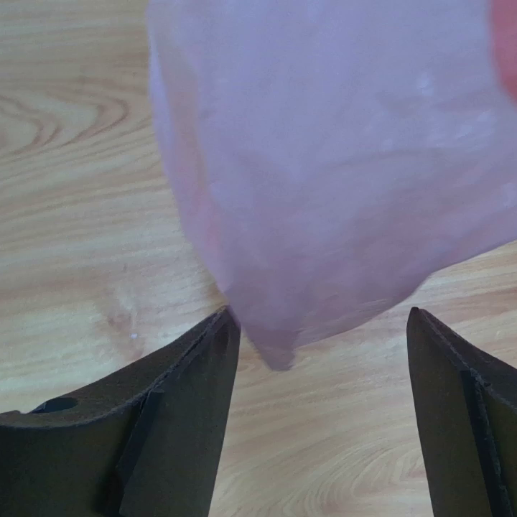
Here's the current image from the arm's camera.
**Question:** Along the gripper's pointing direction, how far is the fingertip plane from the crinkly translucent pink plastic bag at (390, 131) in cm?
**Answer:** ~10.6 cm

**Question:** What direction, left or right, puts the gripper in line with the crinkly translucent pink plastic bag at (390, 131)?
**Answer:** Right

